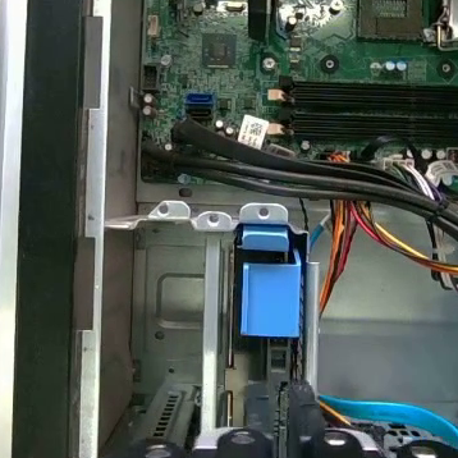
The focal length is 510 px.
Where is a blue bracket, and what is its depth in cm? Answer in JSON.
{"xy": [271, 285], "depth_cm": 18.5}
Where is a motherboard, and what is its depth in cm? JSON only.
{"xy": [297, 33], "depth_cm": 32.9}
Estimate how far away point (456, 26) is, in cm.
32.0
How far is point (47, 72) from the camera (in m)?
0.17
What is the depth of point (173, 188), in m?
0.33
